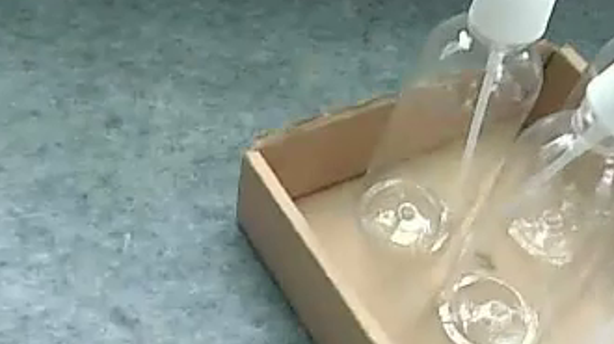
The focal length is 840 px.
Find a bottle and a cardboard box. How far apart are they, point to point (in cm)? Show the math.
Bottle: at (473, 92), depth ≈ 26.9 cm
Cardboard box: at (302, 170), depth ≈ 32.9 cm
Gap across the image ≈ 5.3 cm
Depth gap = 32.9 - 26.9 = 6.0 cm
Distance = sqrt(gap across the image^2 + depth gap^2) = sqrt(5.3^2 + 6.0^2) = 8.0 cm
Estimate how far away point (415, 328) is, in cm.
31.1
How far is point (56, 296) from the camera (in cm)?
30.6
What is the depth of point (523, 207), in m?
0.267
